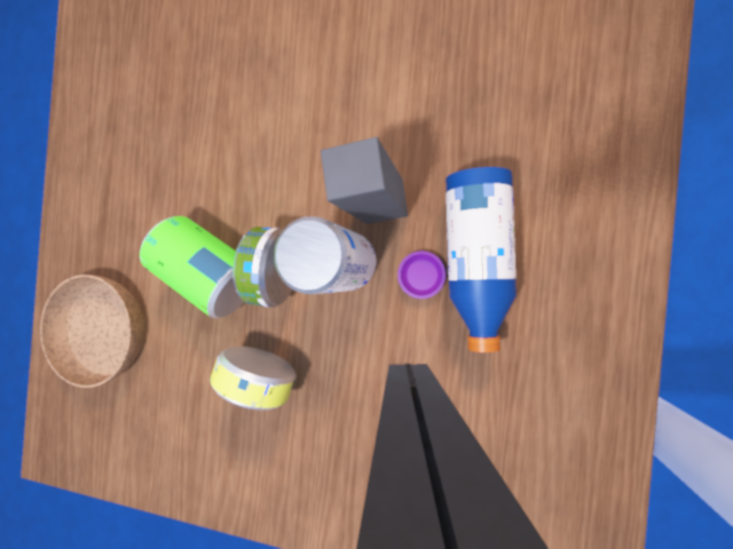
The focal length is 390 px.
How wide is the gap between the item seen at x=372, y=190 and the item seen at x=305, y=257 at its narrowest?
1.4 centimetres.

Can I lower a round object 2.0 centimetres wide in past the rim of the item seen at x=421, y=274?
Yes.

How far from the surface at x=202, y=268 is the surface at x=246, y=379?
12.5 centimetres.

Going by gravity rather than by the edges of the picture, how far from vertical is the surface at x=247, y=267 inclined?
88 degrees.

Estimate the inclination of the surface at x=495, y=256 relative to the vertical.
69 degrees.

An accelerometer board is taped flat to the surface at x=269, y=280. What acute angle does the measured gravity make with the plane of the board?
1 degree.

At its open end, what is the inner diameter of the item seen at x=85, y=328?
13.7 centimetres.

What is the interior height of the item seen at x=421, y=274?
0.8 centimetres.

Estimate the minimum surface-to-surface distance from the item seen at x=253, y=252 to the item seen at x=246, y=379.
5.4 centimetres.

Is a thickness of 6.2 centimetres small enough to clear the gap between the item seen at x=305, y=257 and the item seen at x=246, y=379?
Yes.

